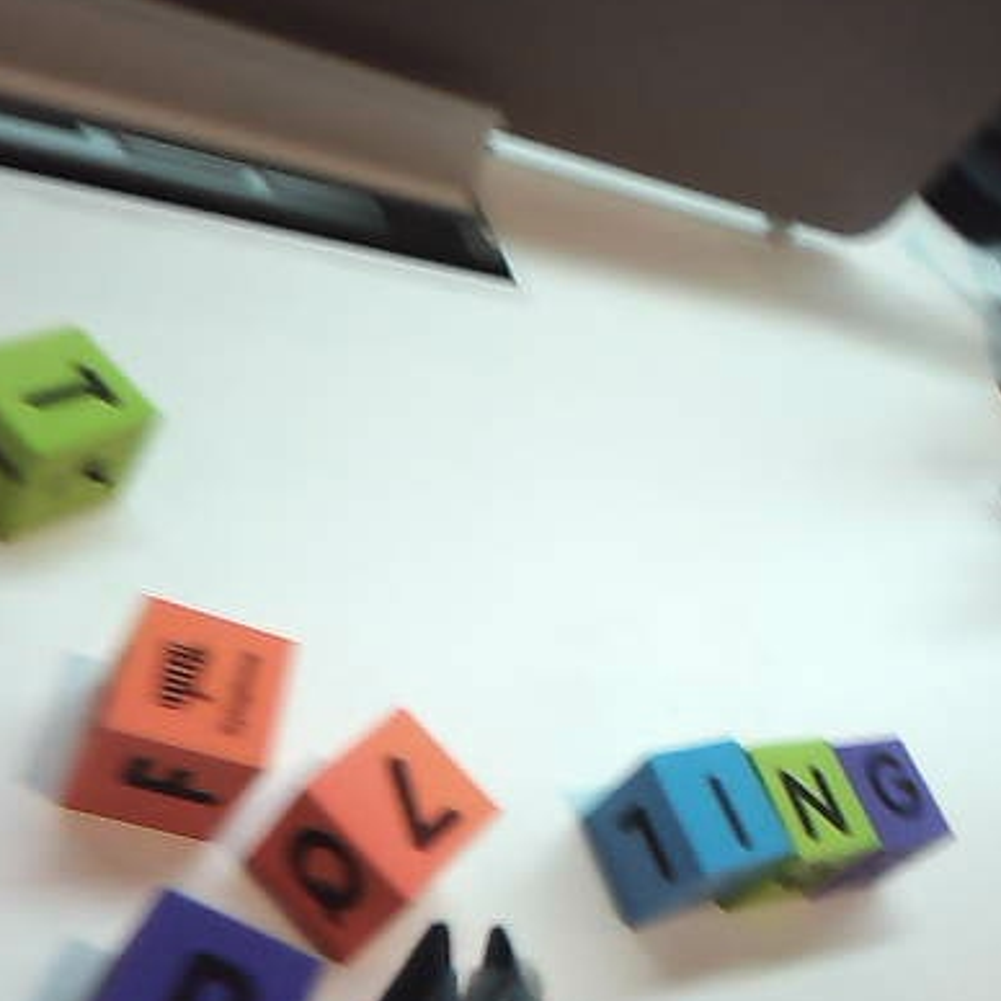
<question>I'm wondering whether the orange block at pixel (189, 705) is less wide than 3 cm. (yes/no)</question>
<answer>no</answer>
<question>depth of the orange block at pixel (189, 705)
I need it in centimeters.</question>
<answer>36.1</answer>
